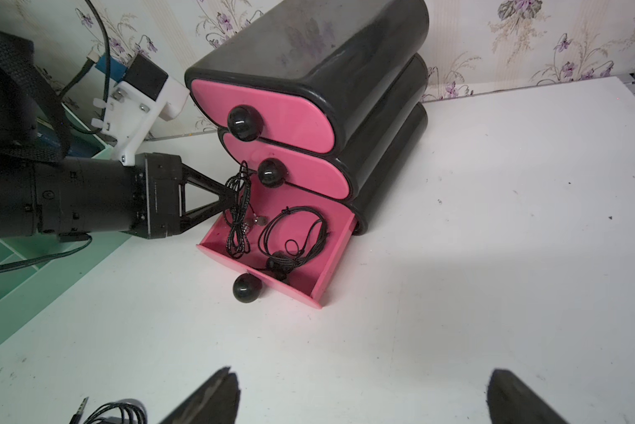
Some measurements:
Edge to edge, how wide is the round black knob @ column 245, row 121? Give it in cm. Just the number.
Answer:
3.1
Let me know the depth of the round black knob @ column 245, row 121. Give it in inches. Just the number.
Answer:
9.9
